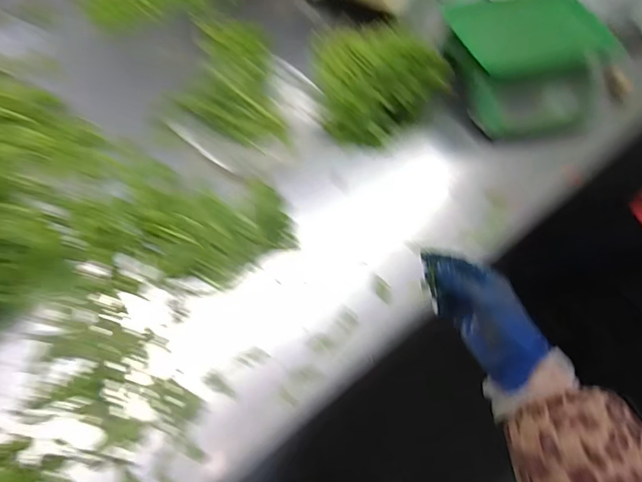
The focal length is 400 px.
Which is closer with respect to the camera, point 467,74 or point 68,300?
point 68,300

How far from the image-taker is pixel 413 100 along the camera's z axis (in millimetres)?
704

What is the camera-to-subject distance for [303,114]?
2.412 ft

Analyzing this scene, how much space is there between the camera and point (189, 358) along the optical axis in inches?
21.19

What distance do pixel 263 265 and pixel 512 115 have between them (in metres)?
0.53

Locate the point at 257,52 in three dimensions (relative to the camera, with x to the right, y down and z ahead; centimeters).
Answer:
(-13.0, -38.7, 81.7)

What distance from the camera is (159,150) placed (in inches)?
27.94

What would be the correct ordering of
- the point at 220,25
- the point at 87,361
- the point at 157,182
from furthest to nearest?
the point at 220,25, the point at 157,182, the point at 87,361

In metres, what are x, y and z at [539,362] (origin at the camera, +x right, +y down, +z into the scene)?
(0.185, 0.103, 0.337)

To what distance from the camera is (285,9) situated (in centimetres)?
101.4

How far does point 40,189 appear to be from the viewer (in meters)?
0.65

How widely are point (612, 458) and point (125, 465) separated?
48.4cm

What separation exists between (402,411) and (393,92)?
62.5 centimetres

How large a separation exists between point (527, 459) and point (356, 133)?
1.769 ft

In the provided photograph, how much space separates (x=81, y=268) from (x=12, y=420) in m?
0.20

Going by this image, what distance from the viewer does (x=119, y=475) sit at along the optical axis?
45.7 centimetres

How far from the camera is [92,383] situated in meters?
0.51

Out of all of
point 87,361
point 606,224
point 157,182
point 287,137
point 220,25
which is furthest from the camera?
point 606,224

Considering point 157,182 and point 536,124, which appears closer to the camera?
point 157,182

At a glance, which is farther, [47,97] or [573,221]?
[573,221]

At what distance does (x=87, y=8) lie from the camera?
823 millimetres

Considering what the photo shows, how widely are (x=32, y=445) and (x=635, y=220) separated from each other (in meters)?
1.28

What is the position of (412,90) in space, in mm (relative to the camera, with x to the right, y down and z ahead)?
(161, -265, 699)
